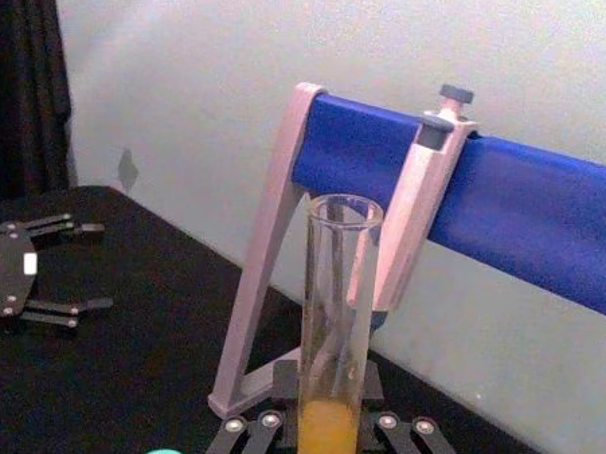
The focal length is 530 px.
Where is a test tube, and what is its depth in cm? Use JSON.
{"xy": [323, 335], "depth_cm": 12.4}
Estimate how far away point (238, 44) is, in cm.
59.5
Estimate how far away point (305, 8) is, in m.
0.51
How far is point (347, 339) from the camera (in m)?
0.12
